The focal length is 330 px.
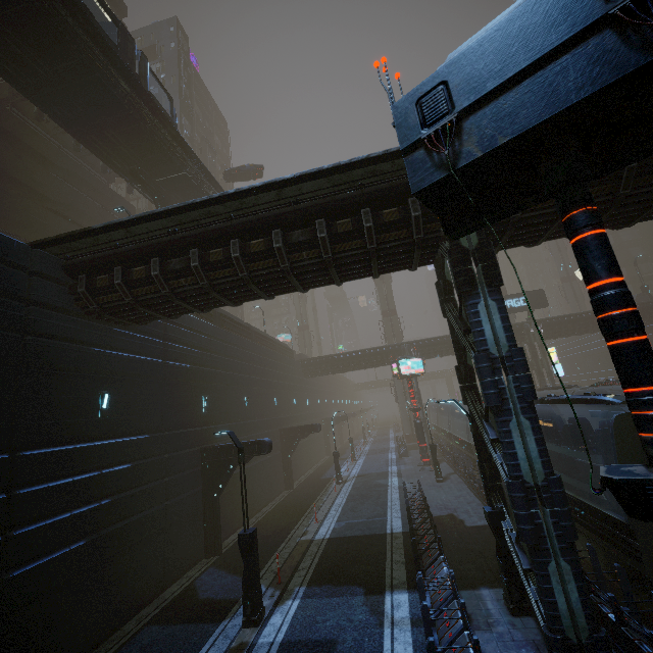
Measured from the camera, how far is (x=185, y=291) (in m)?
10.7

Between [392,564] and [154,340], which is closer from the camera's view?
[392,564]

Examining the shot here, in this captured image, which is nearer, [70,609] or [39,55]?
[70,609]

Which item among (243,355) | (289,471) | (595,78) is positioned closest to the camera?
(595,78)

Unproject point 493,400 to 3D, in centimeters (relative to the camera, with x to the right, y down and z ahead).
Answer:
(407, 180, 796)

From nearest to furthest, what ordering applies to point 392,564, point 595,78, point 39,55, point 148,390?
1. point 595,78
2. point 392,564
3. point 148,390
4. point 39,55

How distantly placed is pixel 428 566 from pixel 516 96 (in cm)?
1277

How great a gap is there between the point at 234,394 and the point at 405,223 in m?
16.6

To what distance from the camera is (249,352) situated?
24844 mm

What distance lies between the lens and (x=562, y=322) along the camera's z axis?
115 feet

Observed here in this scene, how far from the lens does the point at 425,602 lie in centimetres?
753

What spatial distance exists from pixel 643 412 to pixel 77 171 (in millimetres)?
34058

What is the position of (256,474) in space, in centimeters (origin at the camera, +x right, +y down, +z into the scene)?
(-478, 1016, 2234)

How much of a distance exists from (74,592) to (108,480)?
2.99 meters

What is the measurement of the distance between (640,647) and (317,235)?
36.6ft

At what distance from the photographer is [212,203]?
374 inches

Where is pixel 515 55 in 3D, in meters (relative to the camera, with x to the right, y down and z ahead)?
(1.79, -2.56, 3.08)

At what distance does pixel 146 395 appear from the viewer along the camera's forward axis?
45.2 feet

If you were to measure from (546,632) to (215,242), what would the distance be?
12609 millimetres

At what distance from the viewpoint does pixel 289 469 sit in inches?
1075

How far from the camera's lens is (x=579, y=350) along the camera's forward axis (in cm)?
4994

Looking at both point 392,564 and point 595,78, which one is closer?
point 595,78

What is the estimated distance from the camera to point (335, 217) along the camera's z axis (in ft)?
31.8
